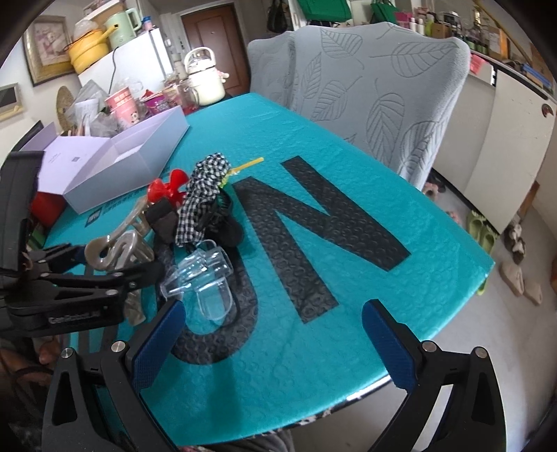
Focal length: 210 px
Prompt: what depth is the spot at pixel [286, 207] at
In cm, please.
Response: ~18.2 centimeters

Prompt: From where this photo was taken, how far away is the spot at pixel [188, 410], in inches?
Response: ~3.6 inches

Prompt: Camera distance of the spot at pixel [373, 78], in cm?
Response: ~27.2 centimeters

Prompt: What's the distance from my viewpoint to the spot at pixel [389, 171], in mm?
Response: ~173 millimeters

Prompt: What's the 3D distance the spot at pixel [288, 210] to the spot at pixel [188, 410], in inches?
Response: ~6.6 inches

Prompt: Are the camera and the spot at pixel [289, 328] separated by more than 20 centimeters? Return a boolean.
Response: false

